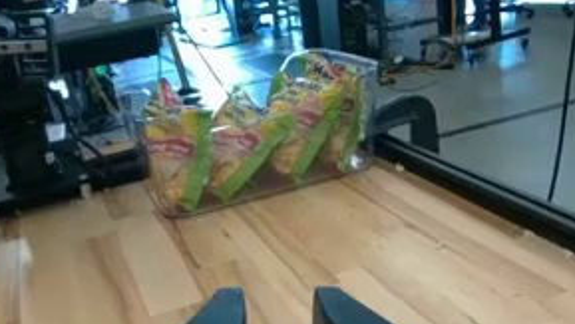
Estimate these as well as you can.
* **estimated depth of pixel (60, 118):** 80.6 centimetres
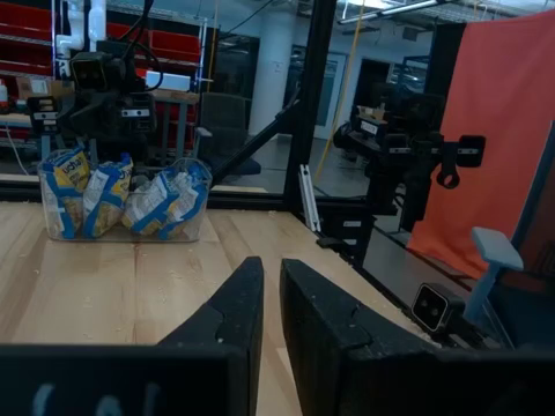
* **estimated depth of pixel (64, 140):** 54.6 centimetres
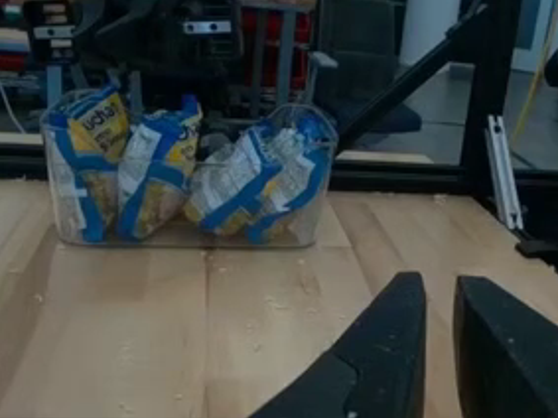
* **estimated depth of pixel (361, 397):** 6.5 centimetres
